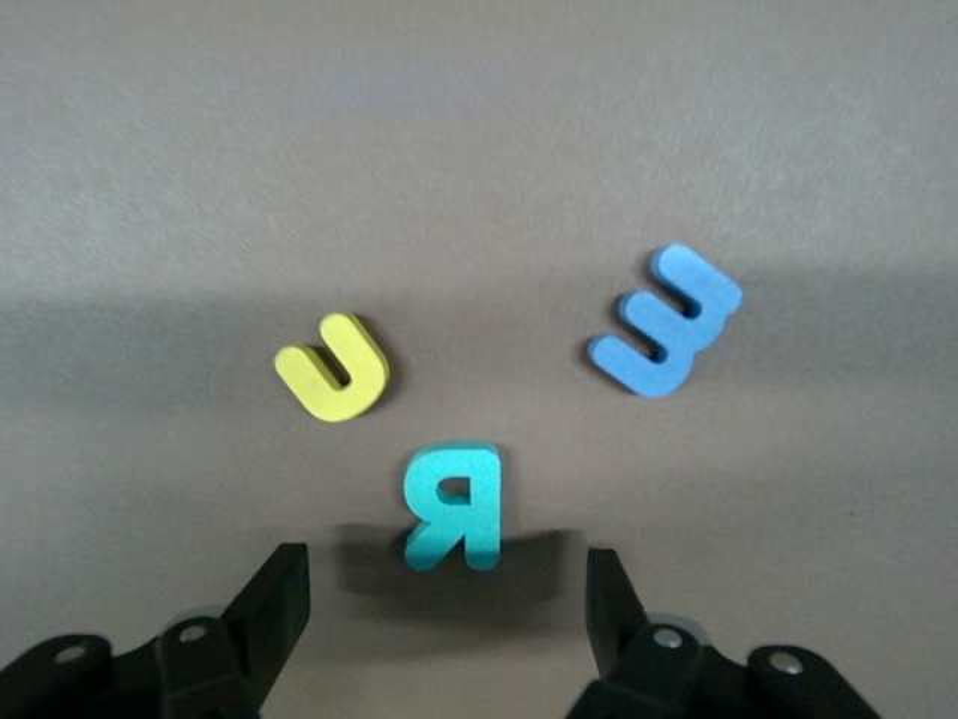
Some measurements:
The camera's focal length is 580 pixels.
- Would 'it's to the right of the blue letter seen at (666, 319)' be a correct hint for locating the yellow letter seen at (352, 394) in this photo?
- no
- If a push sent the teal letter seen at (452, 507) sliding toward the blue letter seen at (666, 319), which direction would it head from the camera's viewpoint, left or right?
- right
